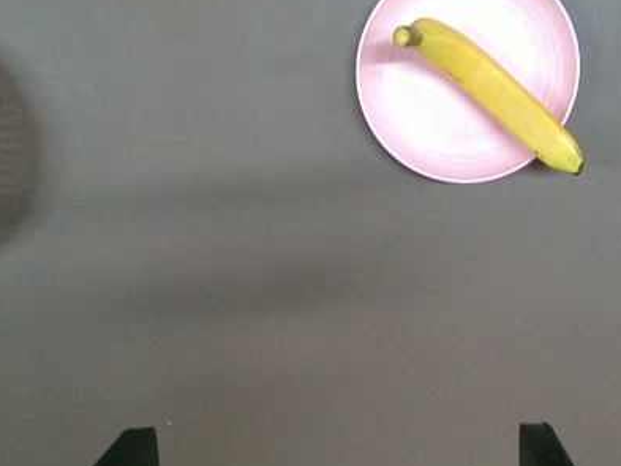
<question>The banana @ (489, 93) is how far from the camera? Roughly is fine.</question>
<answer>50 centimetres.</answer>
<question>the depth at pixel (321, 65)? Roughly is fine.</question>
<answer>56 centimetres.</answer>
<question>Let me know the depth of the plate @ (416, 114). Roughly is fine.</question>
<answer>55 centimetres.</answer>
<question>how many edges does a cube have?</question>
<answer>12 edges</answer>
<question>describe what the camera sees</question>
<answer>A yellow banana lies across a round pink plate on a grey surface, with two dark gripper tips at the bottom edge and a blurry brownish object at the left edge.</answer>
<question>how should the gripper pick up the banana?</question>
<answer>Grip it gently around the middle, closing across its narrow width so it doesn't bruise.</answer>
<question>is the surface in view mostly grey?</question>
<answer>Yes, mostly grey.</answer>
